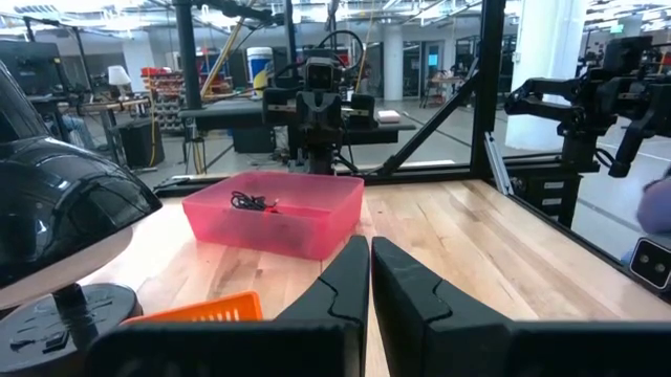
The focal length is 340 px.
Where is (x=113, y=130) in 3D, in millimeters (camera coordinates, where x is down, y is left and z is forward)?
(-594, 2156, 3231)

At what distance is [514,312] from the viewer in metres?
0.35

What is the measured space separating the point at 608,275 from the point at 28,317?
61.9 cm

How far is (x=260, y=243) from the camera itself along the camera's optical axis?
0.49 m

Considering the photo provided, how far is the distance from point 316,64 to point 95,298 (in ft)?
1.36

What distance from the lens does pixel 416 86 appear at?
3579mm

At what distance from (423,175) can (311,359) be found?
709 mm

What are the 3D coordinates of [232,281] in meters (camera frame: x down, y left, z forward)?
(0.112, 0.133, 0.426)

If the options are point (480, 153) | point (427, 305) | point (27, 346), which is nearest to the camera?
point (427, 305)

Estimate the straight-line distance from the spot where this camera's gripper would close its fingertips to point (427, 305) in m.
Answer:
0.05

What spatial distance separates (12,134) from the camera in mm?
216

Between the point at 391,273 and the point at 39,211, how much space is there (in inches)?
9.36

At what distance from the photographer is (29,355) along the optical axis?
279 mm

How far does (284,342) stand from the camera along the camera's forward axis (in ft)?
0.12

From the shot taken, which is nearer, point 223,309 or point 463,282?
point 223,309

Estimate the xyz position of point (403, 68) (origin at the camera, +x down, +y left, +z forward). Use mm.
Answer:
(-1294, -676, 3542)

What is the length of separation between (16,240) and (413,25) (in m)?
3.77

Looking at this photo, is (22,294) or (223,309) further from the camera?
(223,309)

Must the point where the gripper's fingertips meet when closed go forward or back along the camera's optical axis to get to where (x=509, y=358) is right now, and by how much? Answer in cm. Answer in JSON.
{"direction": "back", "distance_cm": 7.4}

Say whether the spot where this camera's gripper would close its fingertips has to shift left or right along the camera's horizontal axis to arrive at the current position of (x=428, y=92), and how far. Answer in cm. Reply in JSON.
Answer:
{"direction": "right", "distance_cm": 93.4}

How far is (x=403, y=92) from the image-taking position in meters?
3.61

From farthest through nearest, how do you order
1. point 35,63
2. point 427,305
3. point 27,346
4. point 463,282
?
point 35,63
point 463,282
point 27,346
point 427,305

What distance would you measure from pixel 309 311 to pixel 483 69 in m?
0.75

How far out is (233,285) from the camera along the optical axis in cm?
41.8

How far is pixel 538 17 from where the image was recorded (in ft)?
9.63

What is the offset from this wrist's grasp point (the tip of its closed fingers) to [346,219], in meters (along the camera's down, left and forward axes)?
(0.021, -0.002, 0.396)

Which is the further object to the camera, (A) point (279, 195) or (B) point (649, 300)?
(A) point (279, 195)
